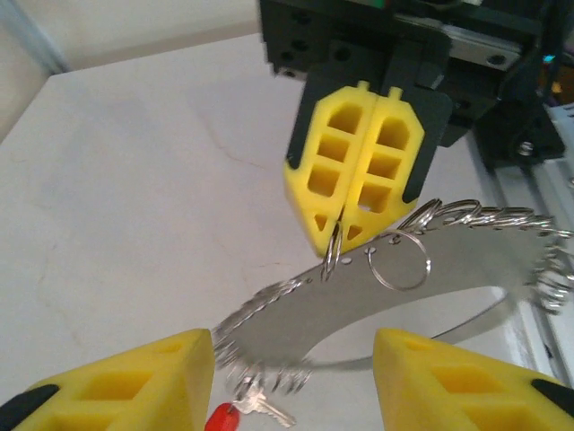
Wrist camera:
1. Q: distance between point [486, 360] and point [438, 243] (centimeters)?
The direct distance between point [486, 360] and point [438, 243] works out to 7.0 centimeters.
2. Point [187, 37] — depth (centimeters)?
Point [187, 37] lies at roughly 68.9 centimeters from the camera.
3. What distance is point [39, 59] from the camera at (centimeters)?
The distance between the lens and point [39, 59] is 71.3 centimeters.
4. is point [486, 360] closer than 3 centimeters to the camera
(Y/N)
N
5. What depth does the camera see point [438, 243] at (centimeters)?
The distance from the camera to point [438, 243] is 13.7 centimeters.
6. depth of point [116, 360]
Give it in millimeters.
In this image, the depth of point [116, 360] is roughly 73 millimeters.
